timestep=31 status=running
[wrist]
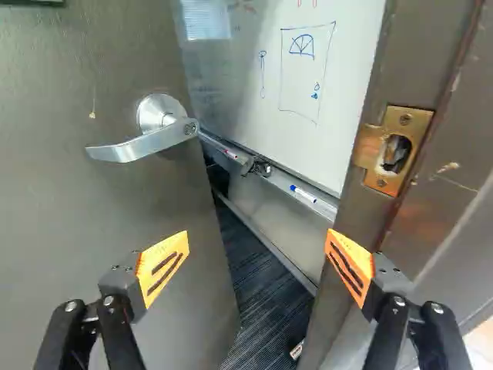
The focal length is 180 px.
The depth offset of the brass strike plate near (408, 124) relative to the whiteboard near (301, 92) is -42.0cm.
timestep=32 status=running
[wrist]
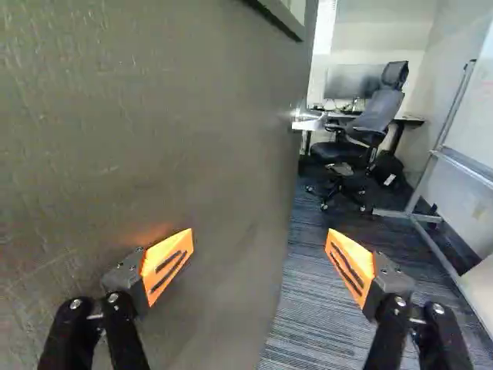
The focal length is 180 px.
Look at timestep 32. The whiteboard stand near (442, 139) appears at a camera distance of 125.0cm.
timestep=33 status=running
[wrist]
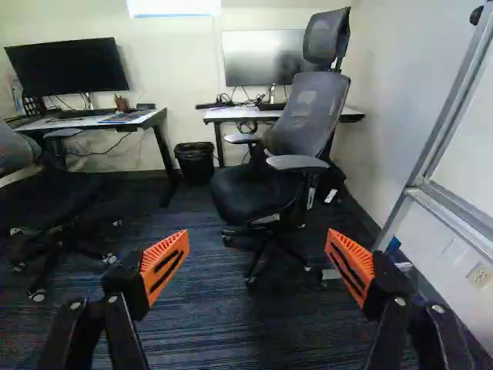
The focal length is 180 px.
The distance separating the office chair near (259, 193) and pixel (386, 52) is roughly 126.2cm.
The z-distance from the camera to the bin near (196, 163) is 185.2cm.
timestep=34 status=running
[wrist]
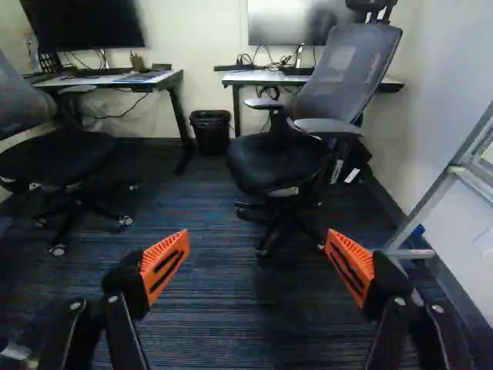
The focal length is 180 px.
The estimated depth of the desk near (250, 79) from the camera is 123.1cm.
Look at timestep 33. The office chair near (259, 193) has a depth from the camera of 91.2cm.
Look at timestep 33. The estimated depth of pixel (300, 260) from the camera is 113.2cm.
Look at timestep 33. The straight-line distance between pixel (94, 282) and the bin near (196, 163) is 119.9cm.
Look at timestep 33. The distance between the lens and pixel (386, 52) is 115.9cm.
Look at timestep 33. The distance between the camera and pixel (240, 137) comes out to 112.7cm.
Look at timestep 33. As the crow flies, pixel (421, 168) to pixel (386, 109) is 74.7cm.
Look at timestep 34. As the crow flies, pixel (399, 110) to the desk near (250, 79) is 106.0cm.
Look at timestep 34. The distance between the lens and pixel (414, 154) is 115.3cm.
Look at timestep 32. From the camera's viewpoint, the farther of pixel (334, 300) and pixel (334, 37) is pixel (334, 37).
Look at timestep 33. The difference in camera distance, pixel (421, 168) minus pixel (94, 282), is -41.5cm.
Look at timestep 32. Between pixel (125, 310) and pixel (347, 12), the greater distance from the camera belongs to pixel (347, 12).
